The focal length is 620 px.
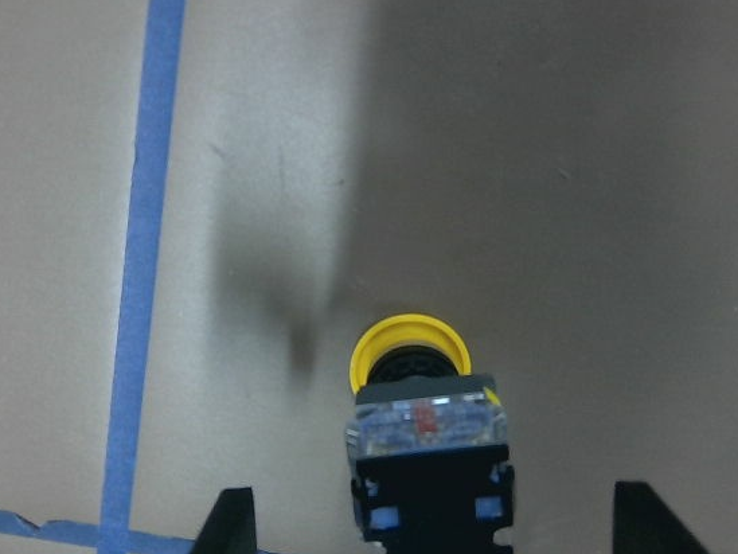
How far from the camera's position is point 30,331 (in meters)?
0.201

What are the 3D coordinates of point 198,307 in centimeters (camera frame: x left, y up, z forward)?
(5.4, -1.0, 19.9)

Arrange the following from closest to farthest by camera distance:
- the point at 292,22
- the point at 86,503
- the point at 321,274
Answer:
the point at 292,22
the point at 321,274
the point at 86,503

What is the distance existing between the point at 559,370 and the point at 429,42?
11.3 centimetres

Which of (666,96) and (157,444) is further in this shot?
(157,444)

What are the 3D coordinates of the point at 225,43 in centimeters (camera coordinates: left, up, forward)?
(4.1, 6.6, 17.8)

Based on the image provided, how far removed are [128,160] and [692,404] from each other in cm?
20.1

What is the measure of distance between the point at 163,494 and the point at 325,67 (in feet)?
0.501

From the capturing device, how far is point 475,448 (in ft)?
0.427

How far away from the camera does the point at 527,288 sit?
0.656 feet

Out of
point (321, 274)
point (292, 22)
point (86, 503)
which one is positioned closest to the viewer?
point (292, 22)

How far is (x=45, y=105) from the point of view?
0.182 metres

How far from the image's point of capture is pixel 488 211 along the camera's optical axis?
0.193m

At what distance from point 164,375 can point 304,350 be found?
47mm

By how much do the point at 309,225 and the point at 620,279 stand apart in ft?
0.331

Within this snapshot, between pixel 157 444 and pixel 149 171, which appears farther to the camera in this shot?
pixel 157 444

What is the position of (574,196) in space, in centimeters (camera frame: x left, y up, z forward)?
(-6.4, 2.5, 19.2)

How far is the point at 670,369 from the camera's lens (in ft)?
0.685

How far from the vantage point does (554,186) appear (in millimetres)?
191

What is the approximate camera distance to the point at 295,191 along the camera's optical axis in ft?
0.624

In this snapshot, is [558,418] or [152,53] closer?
[152,53]

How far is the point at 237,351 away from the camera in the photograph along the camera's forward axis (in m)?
0.204

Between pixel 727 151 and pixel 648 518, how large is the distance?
0.121m
